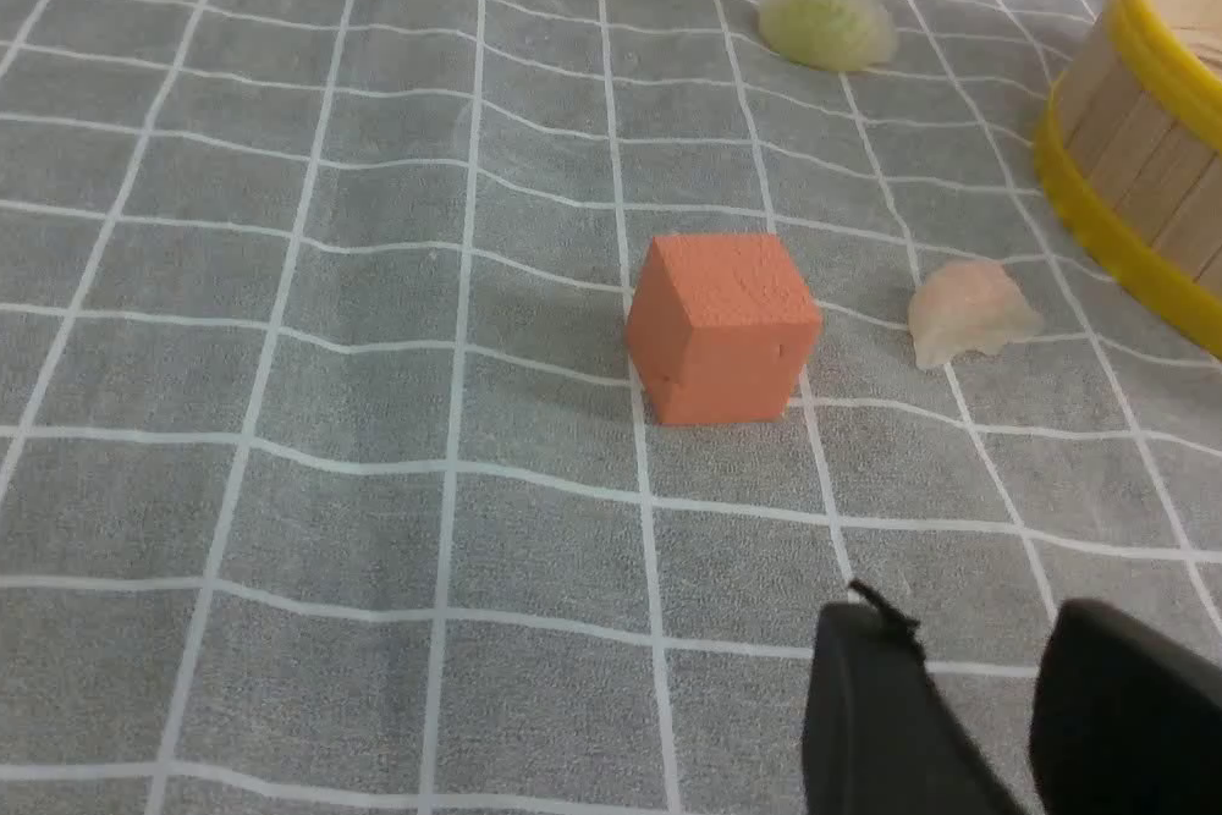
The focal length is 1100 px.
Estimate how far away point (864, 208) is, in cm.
36.9
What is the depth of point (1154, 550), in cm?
28.5
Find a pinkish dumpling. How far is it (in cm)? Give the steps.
Location: (968, 313)
Edges: (906, 323), (1023, 294)
Span in pixels = √((1023 - 906)² + (323 - 294)²) = 121 px
Physical span ≈ 3.4 cm
Depth = focal length × physical span / span in pixels = 1100 × 3.4 / 121 = 30.9 cm
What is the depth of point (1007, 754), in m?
0.235
